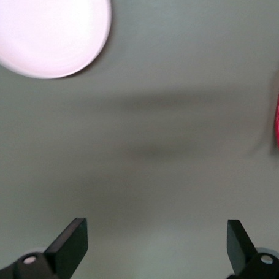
1. Give me the side offset to the pink plate at (37, 28), measured from the fingertips. Answer in mm.
195mm to the left
2. How far ahead of your fingertips is the pink plate at (37, 28), counting only the way the gripper faces? Answer in mm.
210mm
